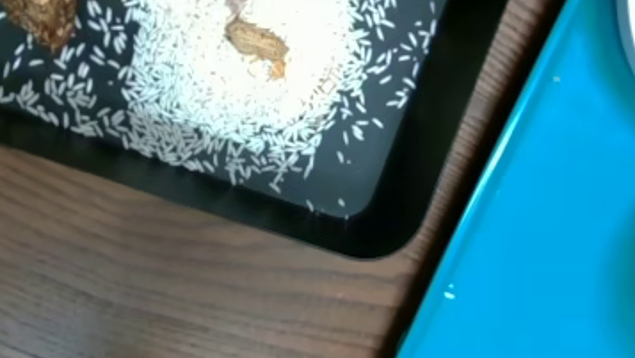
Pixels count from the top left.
From the viewpoint of this photo, the point at x=128, y=214 is 26.5 cm away.
As the crow flies, the point at x=429, y=22 to the point at x=96, y=170 is 16.4 cm.
When the point at x=96, y=170 and the point at x=29, y=348 are compared by camera distance, the farther is the point at x=29, y=348.
From the lens, the point at x=465, y=141 is about 29.2 cm away.
